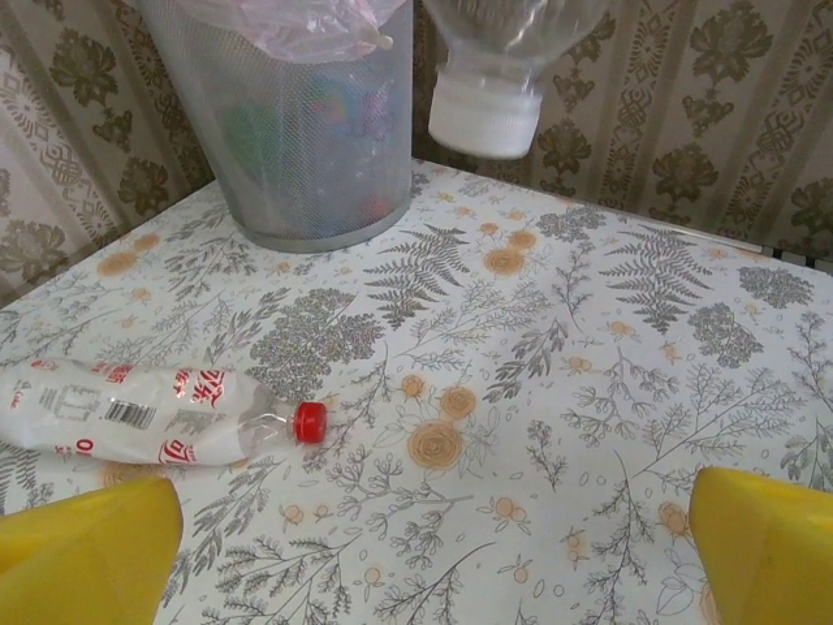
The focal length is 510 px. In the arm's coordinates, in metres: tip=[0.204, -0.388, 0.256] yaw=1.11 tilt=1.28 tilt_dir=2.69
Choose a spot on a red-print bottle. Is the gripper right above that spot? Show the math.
Red-print bottle: pixel (122, 413)
Spot straight below the gripper: below the image
Error right in the image ≈ -0.230 m
Error up in the image ≈ 0.176 m
Image right, in the arm's axes = (cos(yaw), sin(yaw)) = (cos(1.11), sin(1.11)) = (0.445, 0.896)
Image up, in the arm's axes = (-sin(yaw), cos(yaw)) = (-0.896, 0.445)
Move = error right × image right + error up × image up = -0.230 × (0.445, 0.896) + 0.176 × (-0.896, 0.445) = (-0.260, -0.128) m
Goal = tip + move = (0.204, -0.388) + (-0.260, -0.128) = (-0.056, -0.516) m
Distance to move = √((-0.260)² + (-0.128)²) = 0.290 m
Lined up (within 0.02 m)? 0.290 ≥ 0.02, so no
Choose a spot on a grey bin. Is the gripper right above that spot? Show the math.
Grey bin: pixel (305, 142)
Spot straight below the gripper: below the image
Error right in the image ≈ -0.108 m
Error up in the image ≈ 0.383 m
Image right, in the arm's axes = (cos(yaw), sin(yaw)) = (cos(1.11), sin(1.11)) = (0.445, 0.896)
Image up, in the arm's axes = (-sin(yaw), cos(yaw)) = (-0.896, 0.445)
Move = error right × image right + error up × image up = -0.108 × (0.445, 0.896) + 0.383 × (-0.896, 0.445) = (-0.391, 0.074) m
Goal = tip + move = (0.204, -0.388) + (-0.391, 0.074) = (-0.187, -0.314) m
Distance to move = √((-0.391)² + 0.074²) = 0.398 m
Lined up (within 0.02 m)? 0.398 ≥ 0.02, so no
